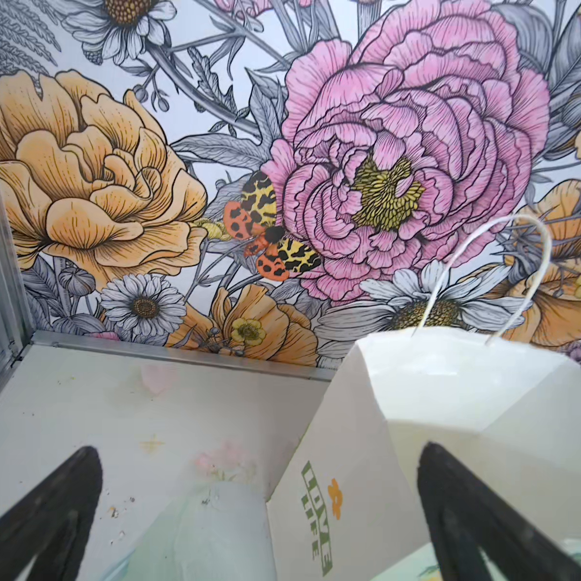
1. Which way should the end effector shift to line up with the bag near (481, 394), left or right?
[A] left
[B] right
[B] right
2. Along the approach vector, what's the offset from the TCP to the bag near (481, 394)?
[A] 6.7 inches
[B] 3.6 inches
[A] 6.7 inches
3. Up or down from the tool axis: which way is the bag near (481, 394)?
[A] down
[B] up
[A] down
